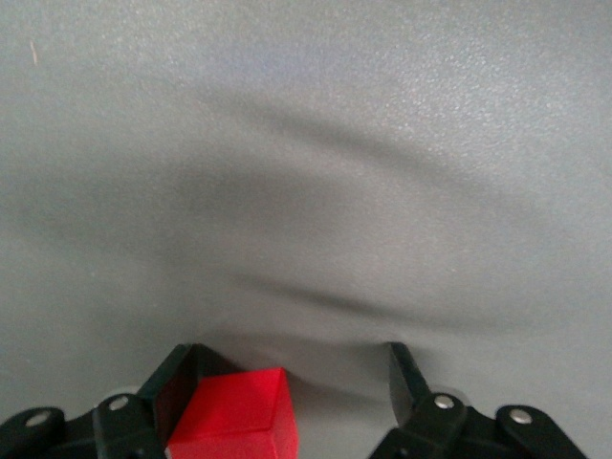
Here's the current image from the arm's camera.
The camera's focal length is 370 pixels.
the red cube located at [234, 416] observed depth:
12 cm
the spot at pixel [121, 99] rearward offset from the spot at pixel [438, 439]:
4 cm
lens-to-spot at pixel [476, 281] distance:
14 cm
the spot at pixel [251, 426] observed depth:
12 cm
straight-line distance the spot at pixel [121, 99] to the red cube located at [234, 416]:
12 cm
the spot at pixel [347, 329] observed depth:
14 cm
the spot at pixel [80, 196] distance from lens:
14 cm
